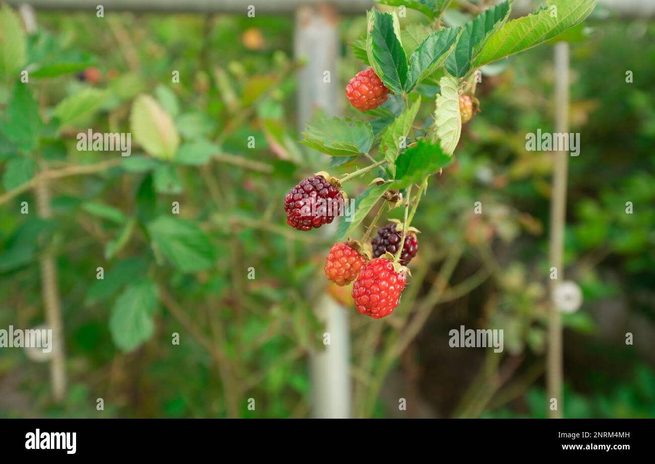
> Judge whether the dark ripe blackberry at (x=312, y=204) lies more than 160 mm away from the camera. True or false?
True.
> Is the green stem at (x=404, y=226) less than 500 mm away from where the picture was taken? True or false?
True.
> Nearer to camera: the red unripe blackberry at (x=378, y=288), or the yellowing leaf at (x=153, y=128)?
The red unripe blackberry.
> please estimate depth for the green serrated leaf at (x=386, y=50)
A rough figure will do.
About 239 mm.
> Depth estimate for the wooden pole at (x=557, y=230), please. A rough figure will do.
About 651 mm.
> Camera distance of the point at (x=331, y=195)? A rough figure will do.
About 247 mm.
